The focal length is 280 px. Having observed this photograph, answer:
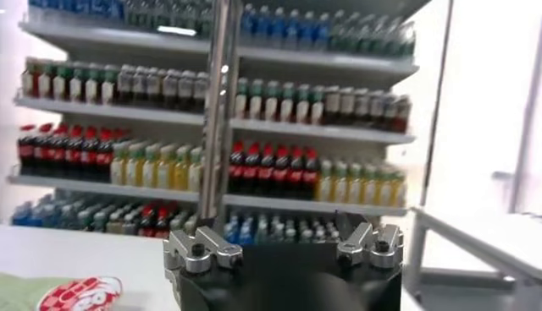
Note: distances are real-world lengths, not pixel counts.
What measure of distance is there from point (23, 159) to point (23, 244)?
1036 mm

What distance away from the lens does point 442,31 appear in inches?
68.27

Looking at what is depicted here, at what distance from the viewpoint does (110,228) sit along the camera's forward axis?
1300mm

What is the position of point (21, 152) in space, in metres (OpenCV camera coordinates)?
(-1.154, -0.036, 1.274)

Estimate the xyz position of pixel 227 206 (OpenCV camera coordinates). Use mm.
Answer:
(-248, 251, 1518)

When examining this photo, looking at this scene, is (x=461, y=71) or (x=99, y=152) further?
(x=461, y=71)

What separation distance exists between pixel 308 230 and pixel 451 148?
1246 mm

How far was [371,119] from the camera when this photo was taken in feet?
4.426

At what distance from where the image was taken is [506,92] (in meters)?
1.895

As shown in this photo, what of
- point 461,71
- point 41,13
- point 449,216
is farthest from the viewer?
point 461,71

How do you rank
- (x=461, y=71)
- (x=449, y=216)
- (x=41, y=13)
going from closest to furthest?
(x=449, y=216), (x=41, y=13), (x=461, y=71)

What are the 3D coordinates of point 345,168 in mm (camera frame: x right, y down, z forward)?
(345, 39, 1332)

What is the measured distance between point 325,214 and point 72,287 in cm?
134.1

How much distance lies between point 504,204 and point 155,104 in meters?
1.547

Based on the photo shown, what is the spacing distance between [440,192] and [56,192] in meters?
2.414

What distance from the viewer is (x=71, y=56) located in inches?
62.43

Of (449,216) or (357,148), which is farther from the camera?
(357,148)

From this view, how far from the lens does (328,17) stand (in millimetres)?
1324

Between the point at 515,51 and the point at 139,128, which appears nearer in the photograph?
the point at 139,128

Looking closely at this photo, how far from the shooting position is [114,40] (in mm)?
1269

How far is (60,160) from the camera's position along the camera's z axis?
1.278 metres

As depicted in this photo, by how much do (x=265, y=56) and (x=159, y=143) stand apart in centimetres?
69.5

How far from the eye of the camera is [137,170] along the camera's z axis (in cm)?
129.9
